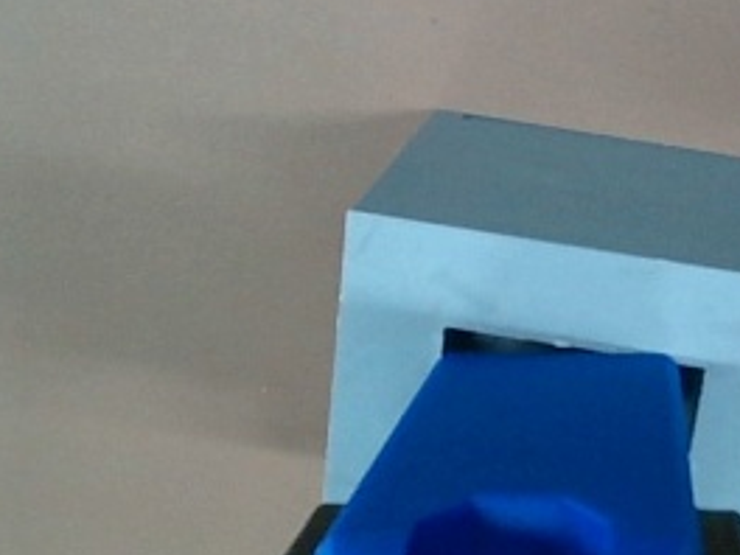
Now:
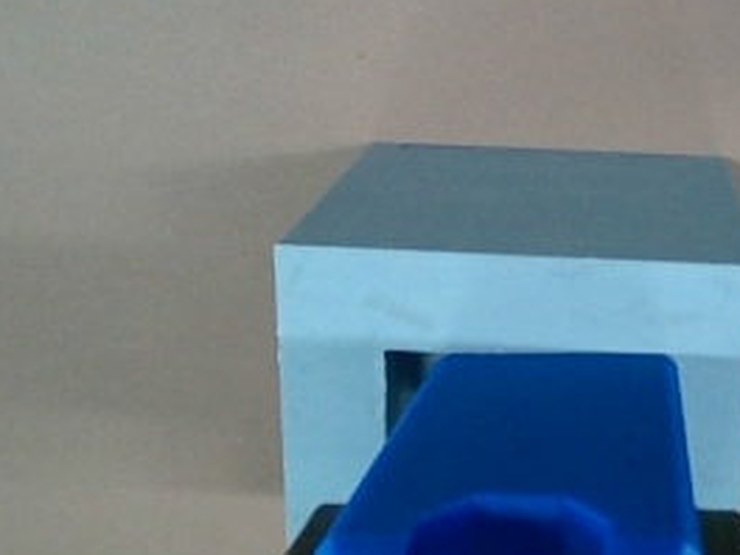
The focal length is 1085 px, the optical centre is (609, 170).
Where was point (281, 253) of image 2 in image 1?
[353, 220]
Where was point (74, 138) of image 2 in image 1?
[135, 70]
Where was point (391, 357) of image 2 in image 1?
[448, 335]
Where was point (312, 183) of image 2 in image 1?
[369, 143]
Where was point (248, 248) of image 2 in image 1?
[296, 199]
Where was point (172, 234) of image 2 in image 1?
[222, 177]
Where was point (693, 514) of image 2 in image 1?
on the gripper
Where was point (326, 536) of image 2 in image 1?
on the gripper
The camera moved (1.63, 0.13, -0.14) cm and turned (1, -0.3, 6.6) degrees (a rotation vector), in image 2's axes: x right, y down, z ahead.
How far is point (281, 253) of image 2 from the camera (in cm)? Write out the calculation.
Match in image 1: (353, 220)
Lens distortion: small
Without the rotation = (353, 220) rotated by (-1, 0.3, -6.6) degrees = (367, 268)
Parallax in x = 367 − 281 = 86 px
Pixels from centre = 367 − 609 = -242 px
Depth = (focal length × move right − pixels from centre × move ahead) ÷ parallax = (1085 × 1.63 − (-242) × (-0.14)) ÷ 86 = (1768.55 − 33.88) ÷ 86 = 1734.67 ÷ 86 = 20.2 cm
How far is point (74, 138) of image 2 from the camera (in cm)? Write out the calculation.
Match in image 1: (135, 70)
Lens distortion: small
Without the rotation = (135, 70) rotated by (-1, 0.3, -6.6) degrees = (135, 144)
Parallax in x = 135 − 74 = 61 px
Pixels from centre = 135 − 609 = -474 px
Depth = (focal length × move right − pixels from centre × move ahead) ÷ parallax = (1085 × 1.63 − (-474) × (-0.14)) ÷ 61 = (1768.55 − 66.36) ÷ 61 = 1702.19 ÷ 61 = 27.9 cm
